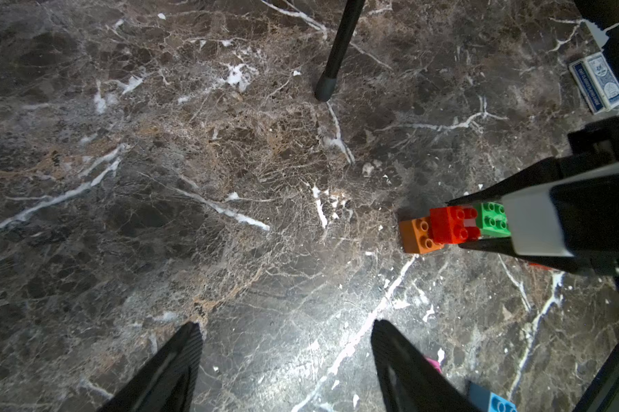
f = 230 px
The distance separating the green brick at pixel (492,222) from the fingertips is 28 centimeters.
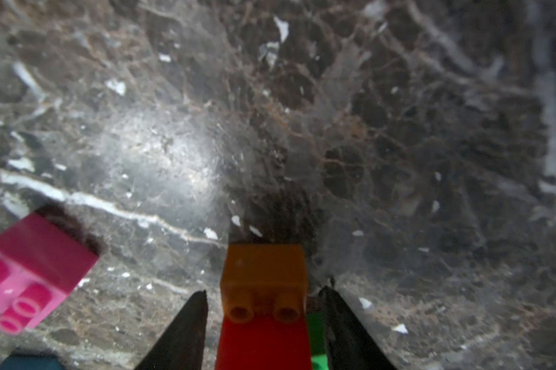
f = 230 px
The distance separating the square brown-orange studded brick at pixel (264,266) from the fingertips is 2 centimeters.
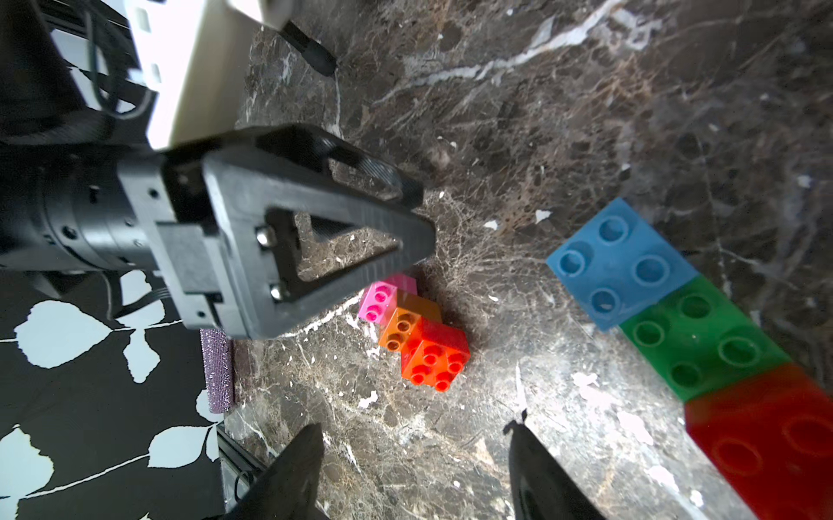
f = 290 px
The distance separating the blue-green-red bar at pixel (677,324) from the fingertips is 10 centimeters.
